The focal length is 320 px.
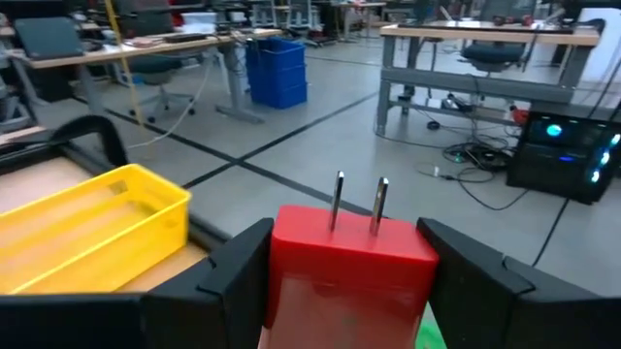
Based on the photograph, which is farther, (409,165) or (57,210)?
(409,165)

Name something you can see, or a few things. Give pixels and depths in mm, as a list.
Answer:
- red plug block [347,264]: 81 mm

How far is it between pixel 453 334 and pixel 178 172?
2224mm

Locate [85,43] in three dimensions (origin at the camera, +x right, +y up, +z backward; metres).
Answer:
(-1.317, 0.776, -1.797)

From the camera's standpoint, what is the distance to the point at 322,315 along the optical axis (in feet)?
0.282

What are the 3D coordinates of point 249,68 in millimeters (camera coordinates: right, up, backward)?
(-626, 1088, -3138)

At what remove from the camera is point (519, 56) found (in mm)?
2619

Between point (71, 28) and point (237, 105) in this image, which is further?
point (237, 105)

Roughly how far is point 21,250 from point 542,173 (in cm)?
226.8

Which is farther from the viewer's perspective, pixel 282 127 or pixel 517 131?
pixel 282 127

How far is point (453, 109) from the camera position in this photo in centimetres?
235.9

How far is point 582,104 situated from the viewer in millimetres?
1813

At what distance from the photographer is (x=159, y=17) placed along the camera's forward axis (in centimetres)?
264.7

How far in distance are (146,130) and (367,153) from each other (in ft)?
6.286

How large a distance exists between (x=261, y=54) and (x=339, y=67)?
2.050 metres

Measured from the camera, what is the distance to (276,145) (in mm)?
2435

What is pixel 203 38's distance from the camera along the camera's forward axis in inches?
90.61

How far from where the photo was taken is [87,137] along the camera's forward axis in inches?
19.75
